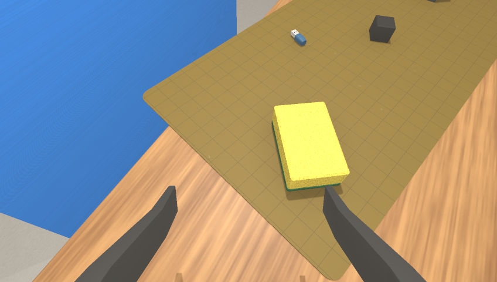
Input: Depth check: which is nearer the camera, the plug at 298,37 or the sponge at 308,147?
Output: sponge
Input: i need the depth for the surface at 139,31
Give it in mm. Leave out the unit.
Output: 650
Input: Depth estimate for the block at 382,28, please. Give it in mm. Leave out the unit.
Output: 392
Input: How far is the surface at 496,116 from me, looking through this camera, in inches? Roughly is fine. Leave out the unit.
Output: 14
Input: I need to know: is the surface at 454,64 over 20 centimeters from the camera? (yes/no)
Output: yes
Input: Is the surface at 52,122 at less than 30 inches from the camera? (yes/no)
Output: yes
